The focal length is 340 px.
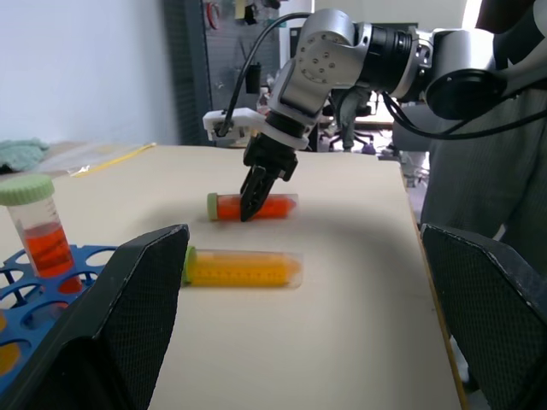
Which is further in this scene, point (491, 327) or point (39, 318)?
point (39, 318)

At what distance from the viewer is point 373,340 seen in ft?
0.814

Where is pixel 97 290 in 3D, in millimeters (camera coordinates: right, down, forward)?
(-33, 16, 63)

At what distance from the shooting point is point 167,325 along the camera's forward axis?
83 mm

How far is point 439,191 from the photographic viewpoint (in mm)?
796

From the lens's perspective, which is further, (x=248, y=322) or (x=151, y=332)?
(x=248, y=322)

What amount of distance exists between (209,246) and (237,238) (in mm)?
33

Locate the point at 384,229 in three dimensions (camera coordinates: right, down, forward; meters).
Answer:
(0.133, 0.029, 0.401)

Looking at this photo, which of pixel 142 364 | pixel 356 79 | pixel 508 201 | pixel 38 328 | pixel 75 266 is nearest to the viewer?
pixel 142 364

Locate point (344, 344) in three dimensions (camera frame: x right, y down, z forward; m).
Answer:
(0.053, 0.103, 0.245)

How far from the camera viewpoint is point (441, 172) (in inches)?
30.44

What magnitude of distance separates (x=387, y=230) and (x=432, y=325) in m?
0.152

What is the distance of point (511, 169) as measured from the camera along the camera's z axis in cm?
66.6

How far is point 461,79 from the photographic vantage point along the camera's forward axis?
306 millimetres

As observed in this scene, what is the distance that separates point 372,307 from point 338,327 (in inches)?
1.53

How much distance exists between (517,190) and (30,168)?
971 mm

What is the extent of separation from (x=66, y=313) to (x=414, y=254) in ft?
1.133

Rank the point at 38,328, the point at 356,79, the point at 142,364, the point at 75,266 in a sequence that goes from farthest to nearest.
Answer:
the point at 356,79 > the point at 75,266 > the point at 38,328 > the point at 142,364

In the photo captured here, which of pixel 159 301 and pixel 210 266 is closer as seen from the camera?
pixel 159 301

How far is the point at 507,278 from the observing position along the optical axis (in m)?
0.066

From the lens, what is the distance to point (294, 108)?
1.228 feet

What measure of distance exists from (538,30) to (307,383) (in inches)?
13.06

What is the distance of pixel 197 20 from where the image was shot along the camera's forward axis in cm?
110.2
